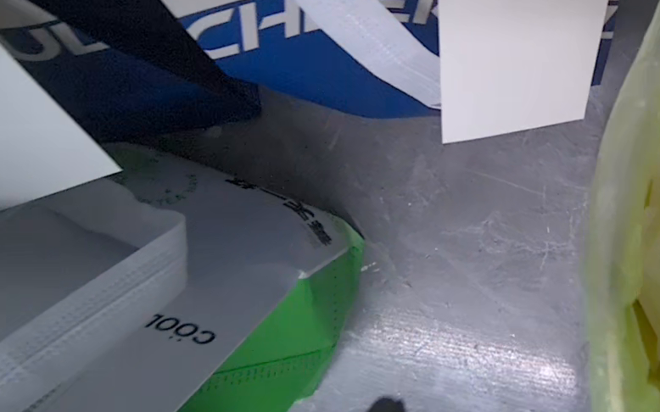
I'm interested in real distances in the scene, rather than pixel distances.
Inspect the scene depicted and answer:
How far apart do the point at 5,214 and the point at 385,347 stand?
23.6cm

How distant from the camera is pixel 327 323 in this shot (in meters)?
0.398

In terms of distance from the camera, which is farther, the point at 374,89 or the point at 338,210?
the point at 338,210

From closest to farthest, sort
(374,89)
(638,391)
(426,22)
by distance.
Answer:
(638,391) → (426,22) → (374,89)

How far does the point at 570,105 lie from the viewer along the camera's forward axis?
0.779 ft

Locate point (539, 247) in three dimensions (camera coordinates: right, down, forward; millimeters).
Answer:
(151, 32, 408)

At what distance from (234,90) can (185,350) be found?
0.188 m

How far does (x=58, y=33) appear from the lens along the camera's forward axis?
303mm

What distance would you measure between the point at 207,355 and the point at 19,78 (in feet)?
0.419

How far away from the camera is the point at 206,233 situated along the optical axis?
0.365 meters

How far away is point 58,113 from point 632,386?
0.253m

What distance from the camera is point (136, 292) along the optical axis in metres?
0.293

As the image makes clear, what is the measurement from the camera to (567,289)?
404mm

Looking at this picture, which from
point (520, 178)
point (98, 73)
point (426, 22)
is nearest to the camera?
point (426, 22)

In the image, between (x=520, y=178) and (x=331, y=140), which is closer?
(x=520, y=178)

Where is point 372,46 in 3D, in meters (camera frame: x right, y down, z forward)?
(0.017, -0.061, 0.241)

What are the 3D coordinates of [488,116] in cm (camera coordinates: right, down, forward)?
(6.7, -3.5, 24.1)

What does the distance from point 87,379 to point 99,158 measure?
0.281 ft

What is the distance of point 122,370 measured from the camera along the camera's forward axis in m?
0.285

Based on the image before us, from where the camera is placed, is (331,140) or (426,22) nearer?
(426,22)

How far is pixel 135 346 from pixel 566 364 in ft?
0.907

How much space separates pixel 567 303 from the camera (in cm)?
40.5

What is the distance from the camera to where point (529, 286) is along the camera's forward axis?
0.414 meters
